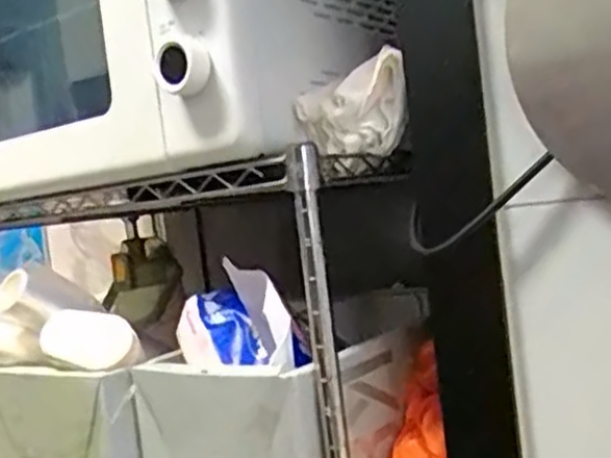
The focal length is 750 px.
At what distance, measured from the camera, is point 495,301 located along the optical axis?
57.5 cm

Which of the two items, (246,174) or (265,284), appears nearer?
(246,174)

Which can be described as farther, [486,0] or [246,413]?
[246,413]

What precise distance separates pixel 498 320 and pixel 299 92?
0.238 metres

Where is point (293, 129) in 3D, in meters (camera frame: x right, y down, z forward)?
(-0.010, -0.079, 0.595)

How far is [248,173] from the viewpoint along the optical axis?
56.8 cm

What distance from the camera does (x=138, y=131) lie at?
2.002 feet

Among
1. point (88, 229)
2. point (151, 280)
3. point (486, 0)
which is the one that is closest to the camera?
point (486, 0)

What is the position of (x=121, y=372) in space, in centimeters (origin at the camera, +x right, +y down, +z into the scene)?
(-16.2, 12.6, 66.1)

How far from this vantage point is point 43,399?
2.265 ft

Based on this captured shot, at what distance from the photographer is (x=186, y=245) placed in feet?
3.686

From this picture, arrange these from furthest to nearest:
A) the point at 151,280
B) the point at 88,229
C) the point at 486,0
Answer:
1. the point at 88,229
2. the point at 151,280
3. the point at 486,0

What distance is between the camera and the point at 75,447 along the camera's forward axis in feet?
2.202

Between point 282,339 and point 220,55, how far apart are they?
0.229 meters

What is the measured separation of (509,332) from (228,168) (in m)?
0.248

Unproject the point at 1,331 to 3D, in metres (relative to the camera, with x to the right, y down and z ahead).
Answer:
(-0.292, 0.098, 0.724)

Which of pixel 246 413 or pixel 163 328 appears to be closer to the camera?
pixel 246 413

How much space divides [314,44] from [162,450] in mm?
367

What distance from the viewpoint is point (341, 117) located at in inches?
23.73

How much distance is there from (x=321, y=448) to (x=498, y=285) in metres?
0.182

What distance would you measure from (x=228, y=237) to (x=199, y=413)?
46.1 centimetres

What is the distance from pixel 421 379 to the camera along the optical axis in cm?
66.3

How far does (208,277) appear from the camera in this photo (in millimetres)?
1103
